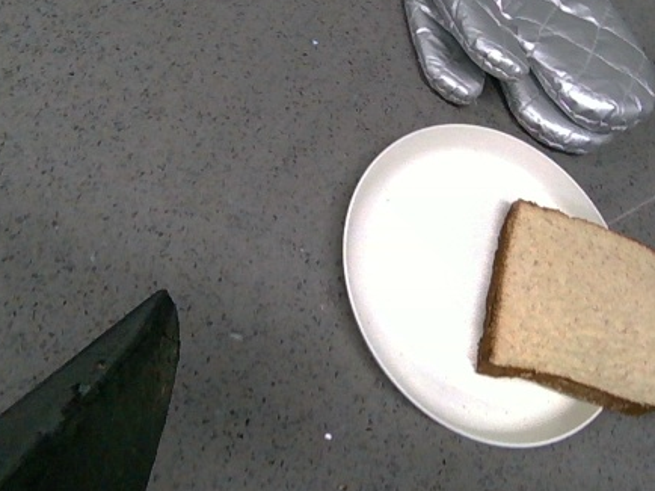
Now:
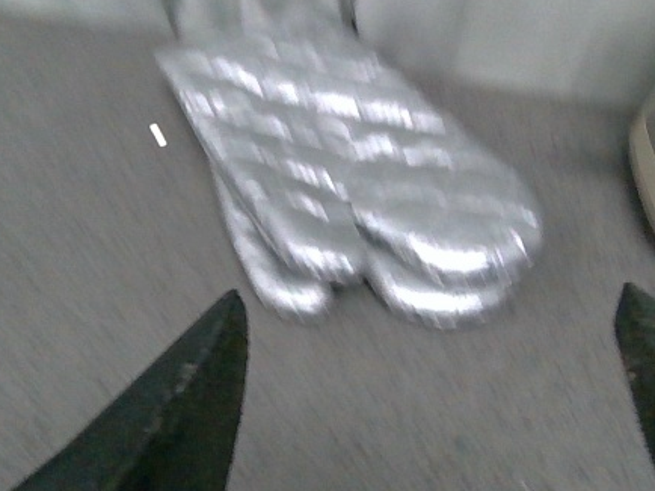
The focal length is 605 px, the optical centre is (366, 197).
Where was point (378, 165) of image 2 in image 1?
[538, 1]
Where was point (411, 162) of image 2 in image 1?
[566, 9]
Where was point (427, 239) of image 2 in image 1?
[570, 73]
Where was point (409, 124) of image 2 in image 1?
out of view
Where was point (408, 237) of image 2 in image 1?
[555, 66]
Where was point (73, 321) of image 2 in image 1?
[280, 31]
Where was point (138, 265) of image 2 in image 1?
[331, 8]
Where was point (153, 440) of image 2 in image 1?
on the gripper
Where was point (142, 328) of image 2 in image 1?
[331, 58]
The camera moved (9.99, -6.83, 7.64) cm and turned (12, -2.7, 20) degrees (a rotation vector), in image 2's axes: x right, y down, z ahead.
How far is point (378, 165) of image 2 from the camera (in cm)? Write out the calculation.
Match in image 1: (538, 1)
Lens distortion: small
With the camera's turn undone = (538, 1) rotated by (-12, 2.7, -20) degrees = (505, 81)
Shift in x = 505 - 378 = 127 px
Pixels from centre = 505 - 366 = 139 px
Depth = (focal length * move right - pixels from centre * move ahead) / shift = (605 * 9.99 - 139 * 7.64) / 127 = (6043.95 - 1061.96) / 127 = 4981.99 / 127 = 39.2 cm
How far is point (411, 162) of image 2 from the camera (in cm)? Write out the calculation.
Match in image 1: (566, 9)
Lens distortion: small
With the camera's turn undone = (566, 9) rotated by (-12, 2.7, -20) degrees = (534, 79)
Shift in x = 534 - 411 = 123 px
Pixels from centre = 534 - 366 = 168 px
Depth = (focal length * move right - pixels from centre * move ahead) / shift = (605 * 9.99 - 168 * 7.64) / 123 = (6043.95 - 1283.52) / 123 = 4760.43 / 123 = 38.7 cm
